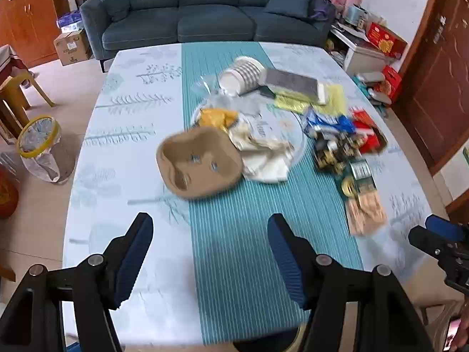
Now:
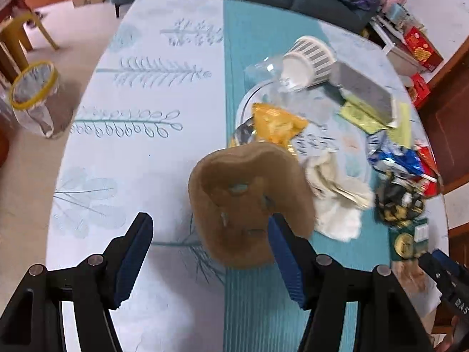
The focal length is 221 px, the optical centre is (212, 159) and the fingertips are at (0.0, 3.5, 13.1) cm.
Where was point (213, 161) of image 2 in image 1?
[169, 141]
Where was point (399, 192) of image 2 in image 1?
[325, 143]
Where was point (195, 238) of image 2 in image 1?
[167, 195]
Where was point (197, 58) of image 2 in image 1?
[163, 90]
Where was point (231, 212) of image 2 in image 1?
[189, 175]
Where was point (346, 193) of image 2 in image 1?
[266, 145]
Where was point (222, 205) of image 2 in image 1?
[183, 172]
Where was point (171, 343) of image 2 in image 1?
[154, 275]
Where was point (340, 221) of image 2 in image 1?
[270, 169]
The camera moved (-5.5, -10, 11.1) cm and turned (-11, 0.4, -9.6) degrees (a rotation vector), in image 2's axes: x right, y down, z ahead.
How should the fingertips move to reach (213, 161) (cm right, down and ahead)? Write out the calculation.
Same point in image 1: (169, 141)
Lens distortion: small
With the camera's turn undone = (169, 141) rotated by (11, -0.4, 9.6) degrees = (173, 90)
Parallax in y = 90 - 161 = -71 px
Pixels from centre = 90 - 159 = -69 px
Depth = (focal length * move down - pixels from centre * move ahead) / parallax = (221 * (-10) - (-69) * 11.1) / (-71) = (-2210 - (-765.9)) / (-71) = -1444.1 / (-71) = 20.3 cm
Right of the camera = (x - centre x) * depth / focal length = (213 - 212) * 20.3 / 221 = 0.1 cm
Down from the camera = (y - centre y) * depth / focal length = (161 - 159) * 20.3 / 221 = 0.2 cm
From the fingertips = (right, down, depth) - fingertips = (0.1, 0.2, 20.3) - (0.0, 3.5, 13.1) = (0.1, -3.3, 7.2) cm
If I closed now, would that point be between the fingertips? no
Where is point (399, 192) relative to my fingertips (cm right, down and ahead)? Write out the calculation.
Same point in image 1: (325, 143)
Lens distortion: too large to triangulate
Depth by eye ~ 21.3 cm
Right of the camera ~ 25.0 cm
Down from the camera ~ 4.4 cm
From the fingertips = (right, down, depth) - fingertips = (25.0, 4.4, 21.3) - (0.0, 3.5, 13.1) = (25.0, 0.9, 8.2) cm
If I closed now, would that point be between the fingertips? no
